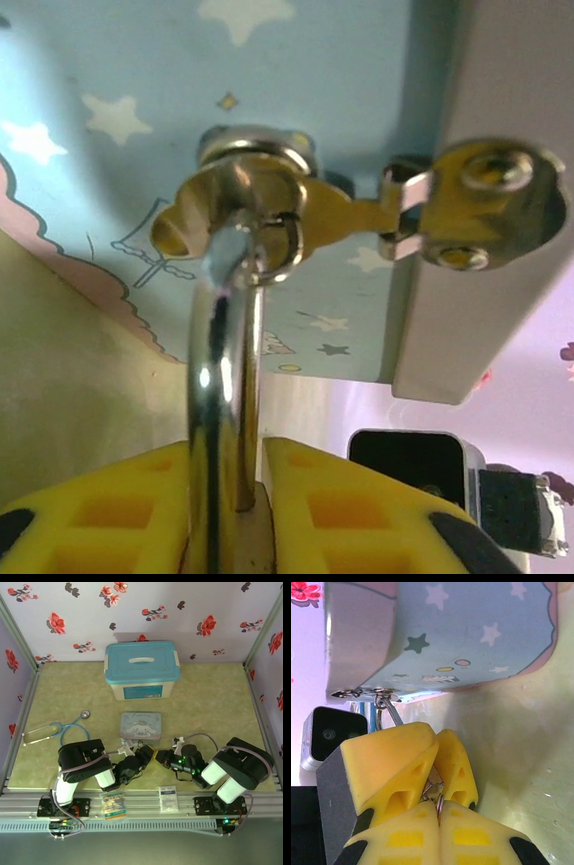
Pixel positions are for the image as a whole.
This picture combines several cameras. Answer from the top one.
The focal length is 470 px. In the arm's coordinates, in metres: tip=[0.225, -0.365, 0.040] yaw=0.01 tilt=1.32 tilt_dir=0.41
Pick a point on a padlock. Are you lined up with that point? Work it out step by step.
Padlock: at (225, 369)
Going straight down, the gripper lands at: (108, 417)
Offset right in the picture ~ -0.040 m, ignoring height (the point only appears right of the landing spot because of the viewpoint)
Offset up in the picture ~ 0.025 m
Picture right, in the arm's axes = (cos(yaw), sin(yaw)) = (cos(0.01), sin(0.01)) = (1.000, 0.010)
Picture up, in the arm's axes = (-sin(yaw), cos(yaw)) = (-0.010, 1.000)
Move = offset right * picture right + offset up * picture up = -0.040 * (1.000, 0.010) + 0.025 * (-0.010, 1.000) = (-0.040, 0.025) m
Goal = tip + move = (0.225, -0.365) + (-0.040, 0.025) = (0.185, -0.340) m
Length of the move = sqrt((-0.040)**2 + 0.025**2) = 0.047 m
Lined up (within 0.02 m)? 0.047 >= 0.02, so no
